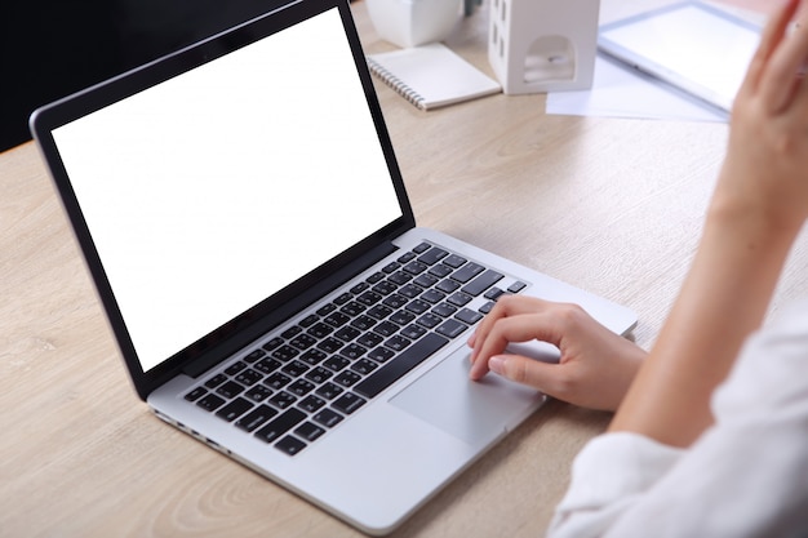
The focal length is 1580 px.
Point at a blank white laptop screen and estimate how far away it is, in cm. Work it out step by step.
Location: (227, 182)
Opposite edges: (109, 278), (359, 81)
Span in the image = sqrt((359 - 109)^2 + (278 - 81)^2) = 318 px
True span ≈ 25.3 cm
Distance from the camera = focal length * true span / span in the image = 1580 * 25.3 / 318 = 125.7 cm
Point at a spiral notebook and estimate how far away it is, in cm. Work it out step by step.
Location: (431, 75)
Opposite edges: (368, 63), (501, 89)
Span in the image = sqrt((501 - 368)^2 + (89 - 63)^2) = 136 px
True span ≈ 14.8 cm
Distance from the camera = focal length * true span / span in the image = 1580 * 14.8 / 136 = 171.9 cm
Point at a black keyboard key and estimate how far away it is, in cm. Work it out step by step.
Location: (400, 365)
Opposite edges: (360, 394), (443, 337)
Span in the image = sqrt((443 - 360)^2 + (394 - 337)^2) = 101 px
True span ≈ 7.8 cm
Distance from the camera = focal length * true span / span in the image = 1580 * 7.8 / 101 = 122.0 cm
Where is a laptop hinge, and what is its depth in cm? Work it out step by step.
Location: (288, 311)
Opposite edges: (185, 373), (391, 244)
Span in the image = sqrt((391 - 185)^2 + (373 - 244)^2) = 243 px
True span ≈ 19.7 cm
Distance from the camera = focal length * true span / span in the image = 1580 * 19.7 / 243 = 128.1 cm
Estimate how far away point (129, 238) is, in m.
1.19
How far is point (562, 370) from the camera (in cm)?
118.5
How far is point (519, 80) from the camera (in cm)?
170.1
